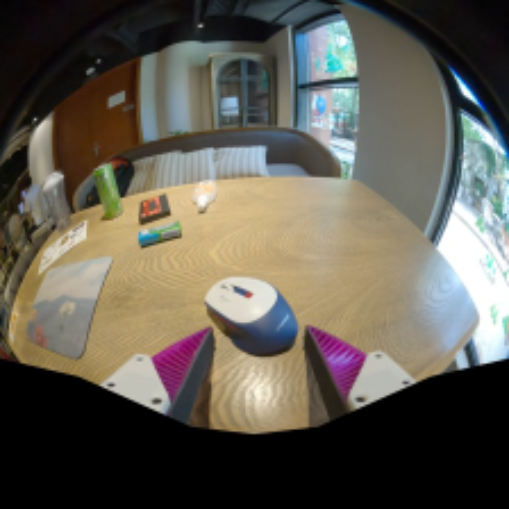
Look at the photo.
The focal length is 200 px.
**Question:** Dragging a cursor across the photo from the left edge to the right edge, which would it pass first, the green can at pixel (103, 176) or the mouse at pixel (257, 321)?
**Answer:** the green can

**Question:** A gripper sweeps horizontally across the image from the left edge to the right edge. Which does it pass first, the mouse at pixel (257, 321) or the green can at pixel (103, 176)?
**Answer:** the green can

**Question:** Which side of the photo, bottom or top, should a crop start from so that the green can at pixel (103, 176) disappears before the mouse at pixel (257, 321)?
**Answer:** top

